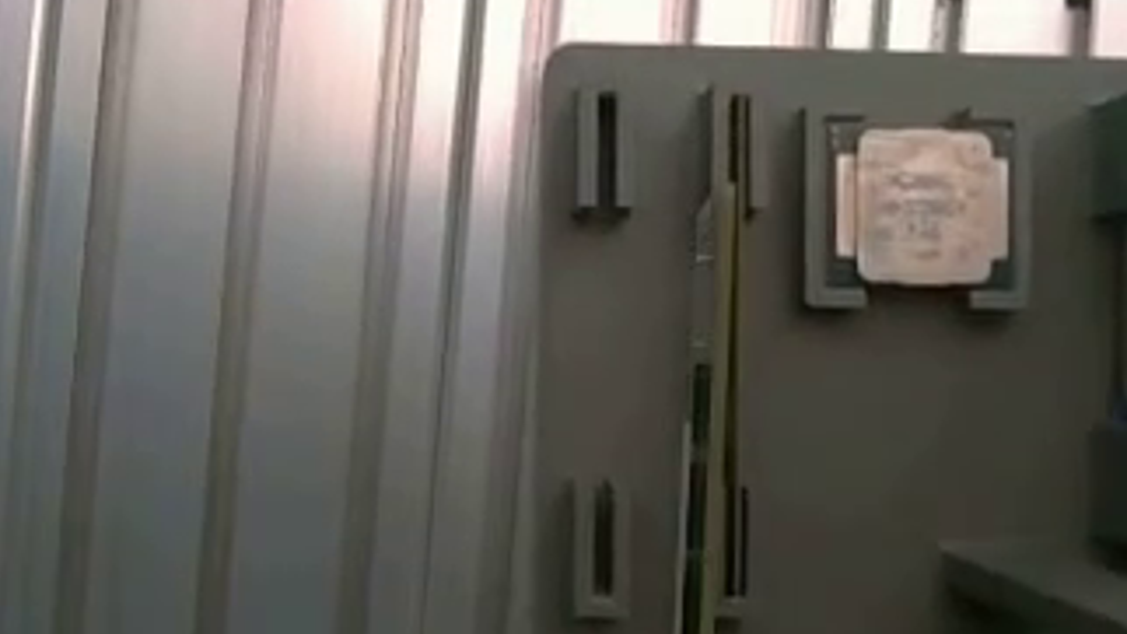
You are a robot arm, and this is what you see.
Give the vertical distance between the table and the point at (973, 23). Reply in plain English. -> Measured up from the table, the point at (973, 23) is at 0 millimetres.
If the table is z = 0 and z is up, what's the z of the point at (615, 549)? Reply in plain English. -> Relative to the table, the height of the point at (615, 549) is 21 millimetres.
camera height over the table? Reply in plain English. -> The camera is 398 millimetres above the table.
